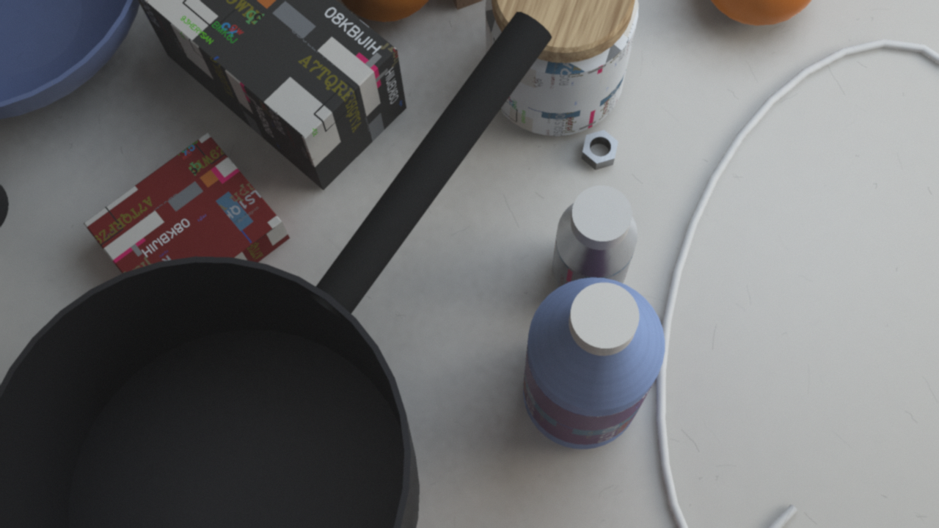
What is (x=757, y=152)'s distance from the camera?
710mm

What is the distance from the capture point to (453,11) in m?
0.74

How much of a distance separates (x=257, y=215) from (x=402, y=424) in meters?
0.18

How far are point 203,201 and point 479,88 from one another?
192mm

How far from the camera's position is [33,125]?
726mm

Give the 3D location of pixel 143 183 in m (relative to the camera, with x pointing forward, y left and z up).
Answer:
(0.680, 0.186, 0.046)

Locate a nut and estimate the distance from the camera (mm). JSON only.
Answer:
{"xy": [604, 141], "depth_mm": 708}

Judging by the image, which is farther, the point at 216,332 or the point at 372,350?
the point at 216,332

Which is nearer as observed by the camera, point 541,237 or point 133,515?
point 133,515

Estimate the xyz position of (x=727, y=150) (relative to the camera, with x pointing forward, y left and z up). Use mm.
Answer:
(706, -153, 67)

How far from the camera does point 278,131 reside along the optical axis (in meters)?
0.67

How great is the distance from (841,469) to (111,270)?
428mm

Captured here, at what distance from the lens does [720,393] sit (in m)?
0.66

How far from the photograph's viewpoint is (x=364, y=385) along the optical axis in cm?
66.6

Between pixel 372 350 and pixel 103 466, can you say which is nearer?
pixel 372 350

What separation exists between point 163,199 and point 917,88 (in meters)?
0.45

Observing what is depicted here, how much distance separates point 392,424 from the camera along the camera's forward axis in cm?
65.8

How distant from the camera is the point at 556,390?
555mm
